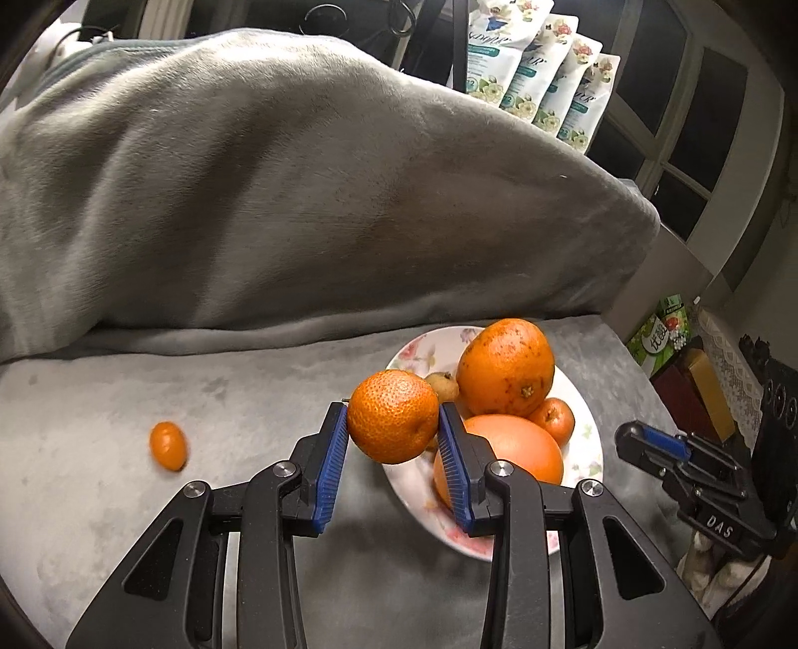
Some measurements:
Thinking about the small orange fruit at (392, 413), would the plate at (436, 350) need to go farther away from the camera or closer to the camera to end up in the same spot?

closer

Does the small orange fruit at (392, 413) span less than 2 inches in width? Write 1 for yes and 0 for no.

1

